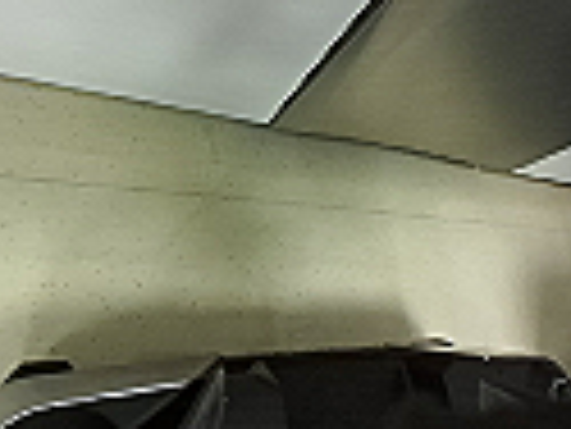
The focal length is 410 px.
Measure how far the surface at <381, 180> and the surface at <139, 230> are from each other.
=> 20.3 in
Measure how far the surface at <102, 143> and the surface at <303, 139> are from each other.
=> 14.8 in
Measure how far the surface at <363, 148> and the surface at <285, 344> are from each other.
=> 17.9 in
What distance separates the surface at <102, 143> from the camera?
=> 25.5 in
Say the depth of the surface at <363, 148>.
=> 35.6 in
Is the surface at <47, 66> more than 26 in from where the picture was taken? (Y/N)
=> N
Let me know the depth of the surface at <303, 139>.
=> 32.9 in
